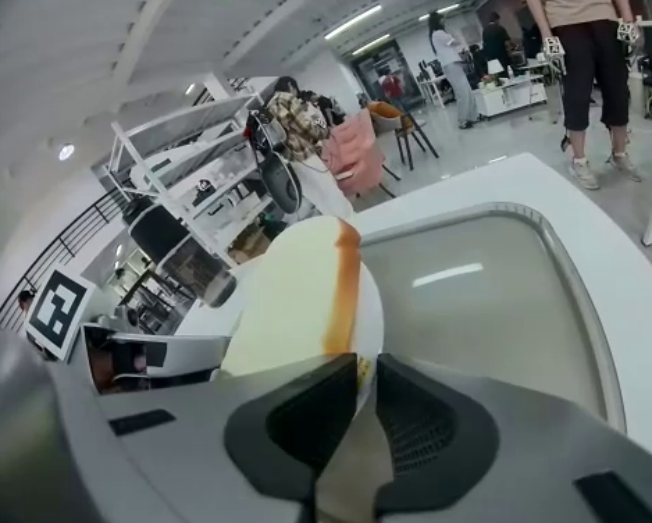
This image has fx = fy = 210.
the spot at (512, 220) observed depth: 0.139 meters
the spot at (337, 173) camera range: 2.119 meters
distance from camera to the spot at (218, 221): 1.886 meters
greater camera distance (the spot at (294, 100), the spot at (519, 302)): The spot at (294, 100)
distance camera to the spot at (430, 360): 0.118 meters
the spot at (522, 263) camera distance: 0.112 meters
